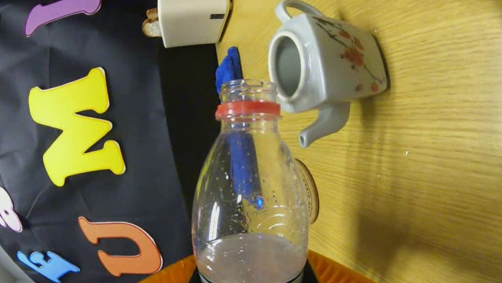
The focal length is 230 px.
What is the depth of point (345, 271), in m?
0.103
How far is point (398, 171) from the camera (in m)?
0.153
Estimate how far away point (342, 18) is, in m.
0.159
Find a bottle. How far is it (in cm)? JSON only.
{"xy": [250, 209], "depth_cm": 9.2}
